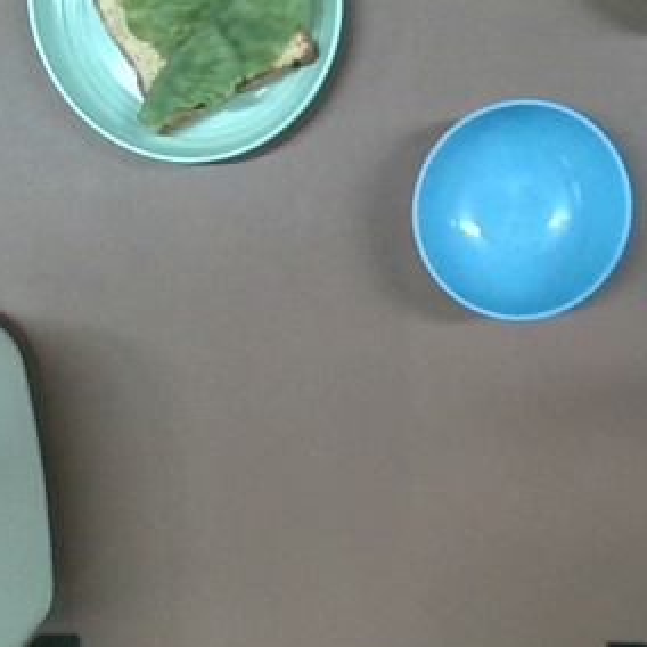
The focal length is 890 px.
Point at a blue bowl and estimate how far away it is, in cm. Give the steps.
Position in the image: (520, 199)
Opposite edges: (413, 210), (632, 210)
Size in pixels = 632 - 413 = 219 px
Actual size ≈ 13.5 cm
Depth = focal length × actual size / size in pixels = 890 × 13.5 / 219 = 54.9 cm
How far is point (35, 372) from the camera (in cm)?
63.0
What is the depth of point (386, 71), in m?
0.58
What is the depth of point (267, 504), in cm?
64.8
